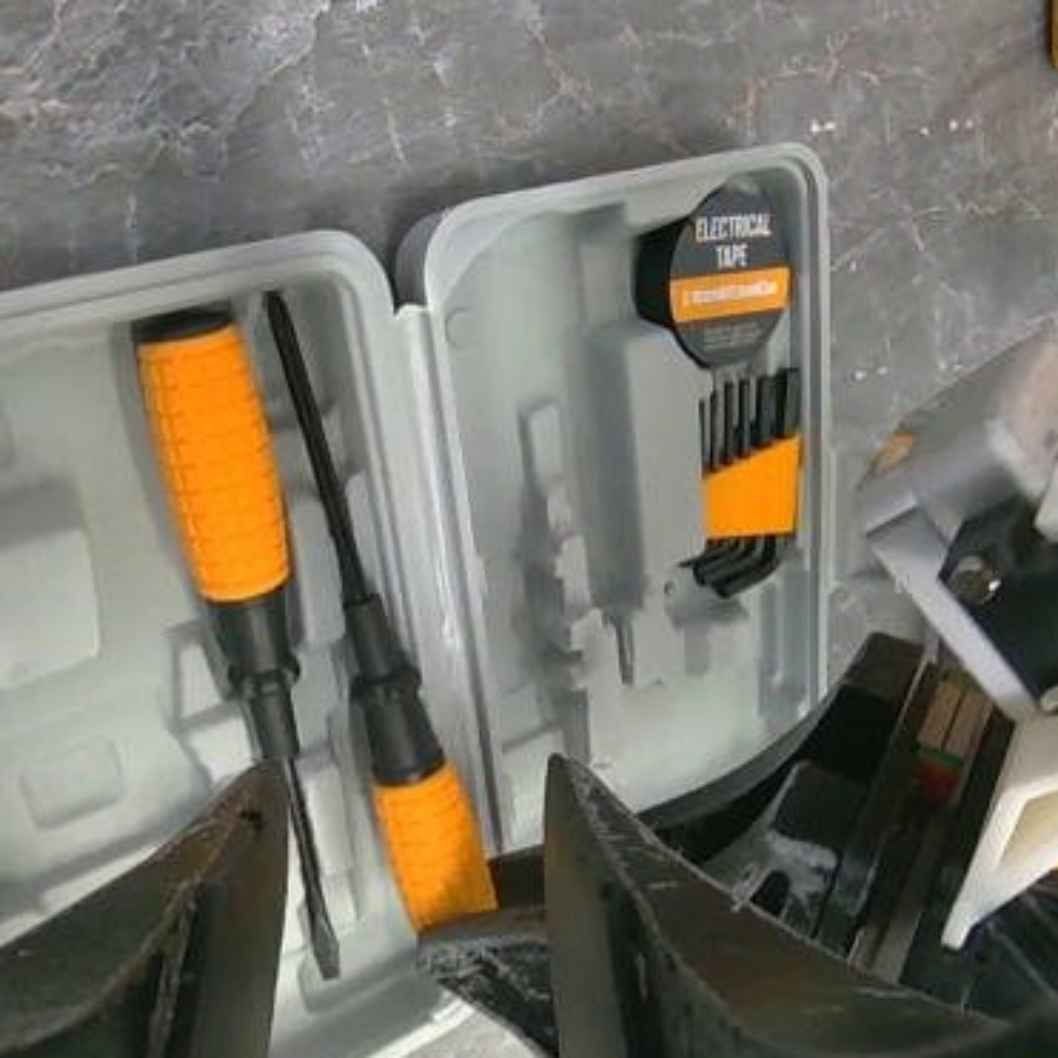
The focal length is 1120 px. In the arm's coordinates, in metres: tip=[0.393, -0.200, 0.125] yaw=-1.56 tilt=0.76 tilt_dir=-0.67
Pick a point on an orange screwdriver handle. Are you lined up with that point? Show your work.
Orange screwdriver handle: pixel (198, 380)
Going straight down, the gripper lands at: (150, 605)
Gap right in the picture: about 0.006 m
Gap up in the picture: about 0.048 m
Picture right, in the arm's axes = (cos(yaw), sin(yaw)) = (cos(-1.56), sin(-1.56)) = (0.011, -1.000)
Picture up, in the arm's axes = (-sin(yaw), cos(yaw)) = (1.000, 0.011)
Move = gap right * picture right + gap up * picture up = 0.006 * (0.011, -1.000) + 0.048 * (1.000, 0.011) = (0.048, -0.005) m
Goal = tip + move = (0.393, -0.200) + (0.048, -0.005) = (0.441, -0.205) m
Length of the move = sqrt(0.048^2 + (-0.005)^2) = 0.048 m
Lined up (within 0.02 m)? 0.048 >= 0.02, so no
